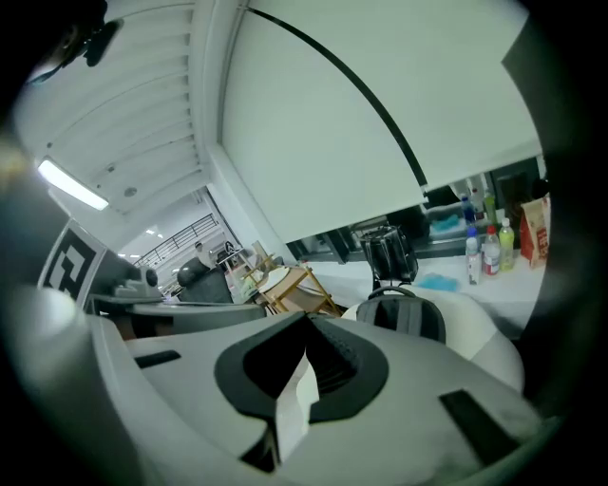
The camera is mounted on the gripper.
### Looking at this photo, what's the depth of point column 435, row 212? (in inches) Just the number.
34.1

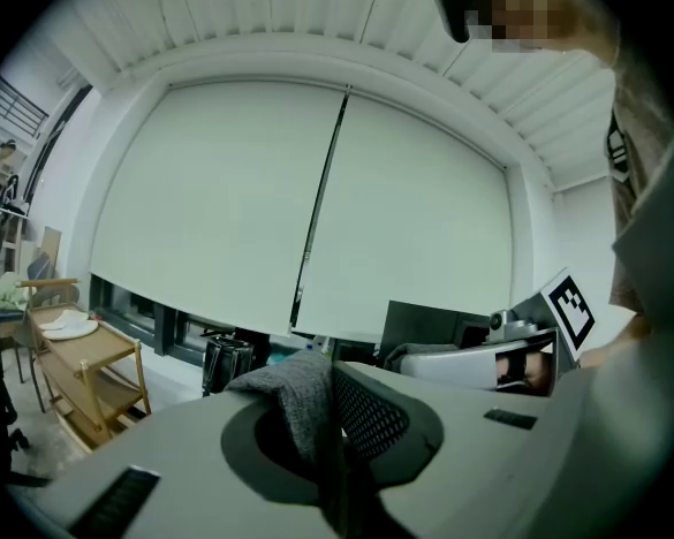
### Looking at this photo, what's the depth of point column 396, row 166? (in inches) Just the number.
39.9

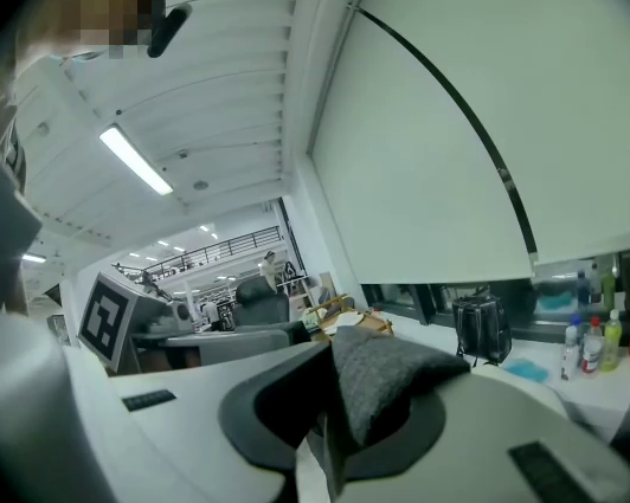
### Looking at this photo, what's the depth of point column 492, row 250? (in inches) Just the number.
20.3

